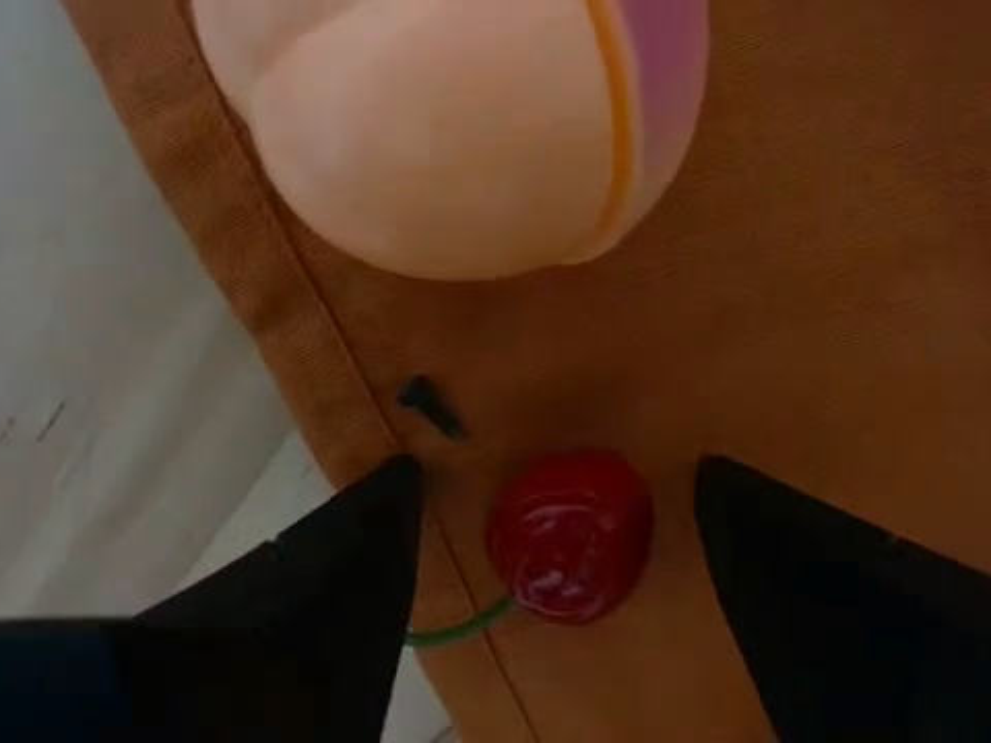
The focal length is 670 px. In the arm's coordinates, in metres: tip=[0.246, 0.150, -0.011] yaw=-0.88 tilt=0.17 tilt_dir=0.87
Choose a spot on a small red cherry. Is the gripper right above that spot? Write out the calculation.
Small red cherry: at (570, 535)
Spot straight below the gripper: (561, 494)
Offset right in the picture: about 0.000 m
Offset up in the picture: about -0.001 m
Picture right, in the arm's axes = (cos(yaw), sin(yaw)) = (cos(-0.88), sin(-0.88)) = (0.637, -0.771)
Picture up, in the arm's axes = (-sin(yaw), cos(yaw)) = (0.771, 0.637)
Move = offset right * picture right + offset up * picture up = 0.000 * (0.637, -0.771) + (-0.001) * (0.771, 0.637) = (-0.001, -0.001) m
Target = tip + move = (0.246, 0.150) + (-0.001, -0.001) = (0.245, 0.149) m
Distance to move = sqrt((-0.001)^2 + (-0.001)^2) = 0.001 m
Lined up (within 0.02 m)? 0.001 < 0.02, so yes
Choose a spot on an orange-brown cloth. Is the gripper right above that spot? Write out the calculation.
Orange-brown cloth: at (868, 310)
Spot straight below the gripper: (561, 494)
Offset right in the picture: about 0.045 m
Offset up in the picture: about 0.030 m
Picture right, in the arm's axes = (cos(yaw), sin(yaw)) = (cos(-0.88), sin(-0.88)) = (0.637, -0.771)
Picture up, in the arm's axes = (-sin(yaw), cos(yaw)) = (0.771, 0.637)
Move = offset right * picture right + offset up * picture up = 0.045 * (0.637, -0.771) + 0.030 * (0.771, 0.637) = (0.052, -0.016) m
Target = tip + move = (0.246, 0.150) + (0.052, -0.016) = (0.298, 0.134) m
Distance to move = sqrt(0.052^2 + (-0.016)^2) = 0.054 m
Lined up (within 0.02 m)? 0.054 >= 0.02, so no
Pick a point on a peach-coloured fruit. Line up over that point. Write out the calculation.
Peach-coloured fruit: at (453, 124)
Spot straight below the gripper: (561, 494)
Offset right in the picture: about -0.013 m
Offset up in the picture: about 0.050 m
Picture right, in the arm's axes = (cos(yaw), sin(yaw)) = (cos(-0.88), sin(-0.88)) = (0.637, -0.771)
Picture up, in the arm's axes = (-sin(yaw), cos(yaw)) = (0.771, 0.637)
Move = offset right * picture right + offset up * picture up = -0.013 * (0.637, -0.771) + 0.050 * (0.771, 0.637) = (0.030, 0.042) m
Target = tip + move = (0.246, 0.150) + (0.030, 0.042) = (0.276, 0.192) m
Distance to move = sqrt(0.030^2 + 0.042^2) = 0.052 m
Lined up before moving (within 0.02 m)? 0.052 >= 0.02, so no
